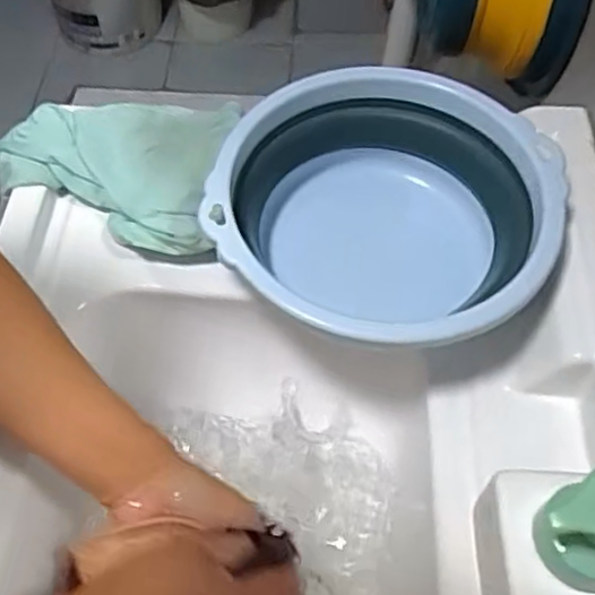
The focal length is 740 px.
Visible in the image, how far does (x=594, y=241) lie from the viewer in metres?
0.546

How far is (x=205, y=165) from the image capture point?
0.577 metres

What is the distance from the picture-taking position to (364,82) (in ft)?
1.898

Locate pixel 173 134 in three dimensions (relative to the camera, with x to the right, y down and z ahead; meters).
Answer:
(-0.102, -0.135, 0.592)

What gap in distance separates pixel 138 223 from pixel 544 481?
1.061ft

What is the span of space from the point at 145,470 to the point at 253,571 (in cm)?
9.0

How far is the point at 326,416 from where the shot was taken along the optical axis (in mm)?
614

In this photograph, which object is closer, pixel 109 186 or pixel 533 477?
pixel 533 477

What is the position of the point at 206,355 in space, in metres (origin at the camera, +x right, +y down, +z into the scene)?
(-0.074, 0.046, 0.596)

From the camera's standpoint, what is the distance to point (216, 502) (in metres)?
0.488

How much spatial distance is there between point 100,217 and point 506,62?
0.420 m

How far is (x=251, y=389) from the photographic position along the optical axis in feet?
1.992

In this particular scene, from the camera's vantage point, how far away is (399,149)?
2.008ft

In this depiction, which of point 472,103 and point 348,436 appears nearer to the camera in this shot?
point 472,103

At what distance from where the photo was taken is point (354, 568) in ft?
1.939

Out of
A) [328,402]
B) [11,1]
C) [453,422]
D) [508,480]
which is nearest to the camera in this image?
[508,480]

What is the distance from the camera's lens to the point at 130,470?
0.472m

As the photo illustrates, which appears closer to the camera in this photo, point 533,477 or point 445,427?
point 533,477

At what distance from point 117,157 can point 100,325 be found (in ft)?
0.451

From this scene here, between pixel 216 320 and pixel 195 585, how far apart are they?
20.4 cm

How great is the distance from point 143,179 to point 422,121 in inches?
8.97

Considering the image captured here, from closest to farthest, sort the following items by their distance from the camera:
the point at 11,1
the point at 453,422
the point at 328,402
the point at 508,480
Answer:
1. the point at 508,480
2. the point at 453,422
3. the point at 328,402
4. the point at 11,1

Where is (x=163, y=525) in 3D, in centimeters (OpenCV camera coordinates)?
(-8.5, 14.1, 47.4)
